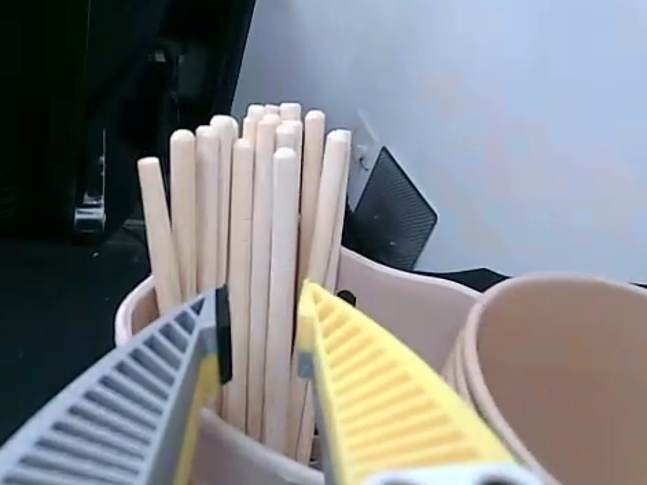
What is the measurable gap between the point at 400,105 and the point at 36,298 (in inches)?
38.33

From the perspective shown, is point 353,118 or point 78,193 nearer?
point 78,193

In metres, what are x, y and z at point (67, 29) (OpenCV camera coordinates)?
(-0.174, -0.145, 0.408)

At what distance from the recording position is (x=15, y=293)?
33.6 cm

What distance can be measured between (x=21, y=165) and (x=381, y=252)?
970 millimetres

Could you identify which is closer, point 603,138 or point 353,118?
point 603,138

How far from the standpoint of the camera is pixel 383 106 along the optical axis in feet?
4.137

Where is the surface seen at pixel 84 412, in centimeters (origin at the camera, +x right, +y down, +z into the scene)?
(-3.4, 2.4, 8.9)

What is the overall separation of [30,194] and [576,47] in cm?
71.0

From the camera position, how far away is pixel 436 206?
3.749 feet

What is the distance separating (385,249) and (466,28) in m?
0.499

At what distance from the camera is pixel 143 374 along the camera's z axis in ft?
0.320

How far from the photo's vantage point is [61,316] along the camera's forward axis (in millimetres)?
333

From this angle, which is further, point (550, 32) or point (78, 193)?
point (550, 32)

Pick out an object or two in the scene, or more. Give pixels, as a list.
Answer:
- cup (588, 375)
- chopsticks (260, 224)

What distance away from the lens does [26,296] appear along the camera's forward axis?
1.106 feet

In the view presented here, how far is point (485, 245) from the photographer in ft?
3.415

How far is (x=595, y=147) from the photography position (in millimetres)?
841
